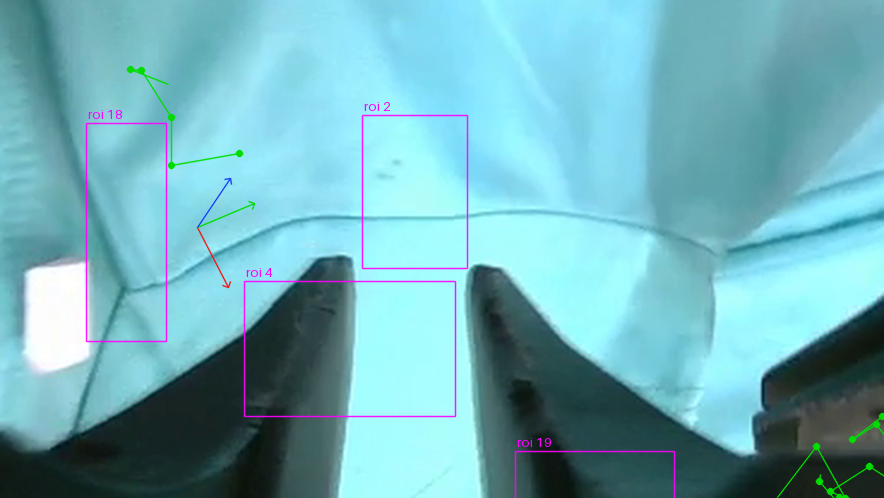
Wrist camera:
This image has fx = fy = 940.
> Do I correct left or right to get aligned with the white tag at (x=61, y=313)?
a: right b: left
b: left
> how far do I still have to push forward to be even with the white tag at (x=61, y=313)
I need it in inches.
1 in
